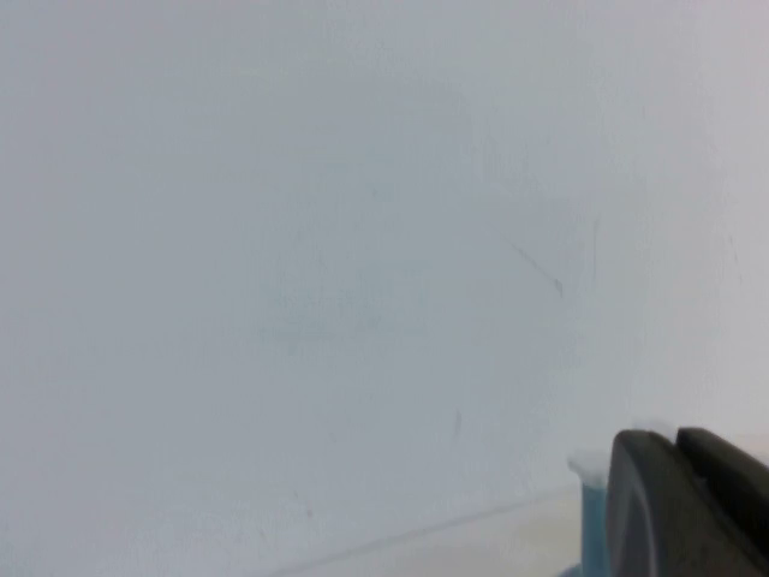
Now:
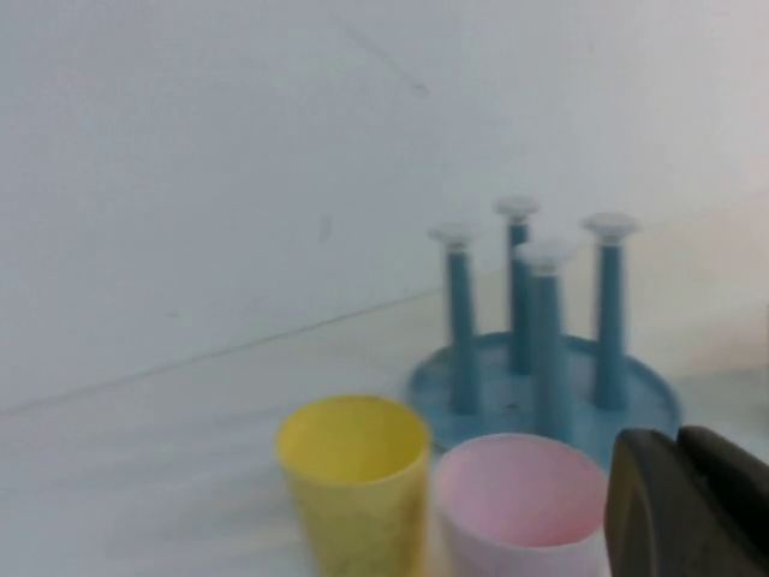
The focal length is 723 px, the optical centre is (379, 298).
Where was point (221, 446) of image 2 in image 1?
out of view
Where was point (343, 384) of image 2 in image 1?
out of view
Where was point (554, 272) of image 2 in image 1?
hidden
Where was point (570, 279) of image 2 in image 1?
hidden
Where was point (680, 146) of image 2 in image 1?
out of view
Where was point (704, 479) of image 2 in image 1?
on the gripper
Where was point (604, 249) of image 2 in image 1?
hidden
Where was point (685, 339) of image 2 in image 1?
out of view
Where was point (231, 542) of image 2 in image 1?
out of view
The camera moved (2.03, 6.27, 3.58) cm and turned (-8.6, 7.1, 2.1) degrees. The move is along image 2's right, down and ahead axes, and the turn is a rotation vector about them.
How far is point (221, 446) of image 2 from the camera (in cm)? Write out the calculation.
Same point in image 1: out of view, so can't triangulate
Depth ≈ 49.9 cm
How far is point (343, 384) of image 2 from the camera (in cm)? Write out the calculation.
Same point in image 1: out of view, so can't triangulate
Depth ≈ 56.8 cm
